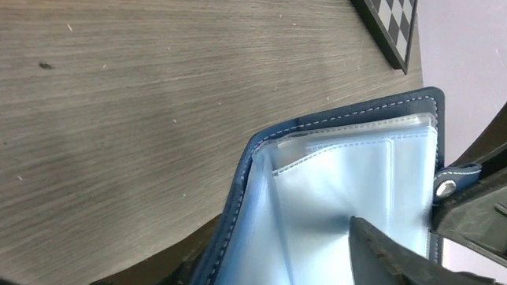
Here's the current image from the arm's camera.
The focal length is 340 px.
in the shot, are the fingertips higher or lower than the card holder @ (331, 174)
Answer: lower
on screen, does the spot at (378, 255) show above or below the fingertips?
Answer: below
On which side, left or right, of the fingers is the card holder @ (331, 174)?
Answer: right
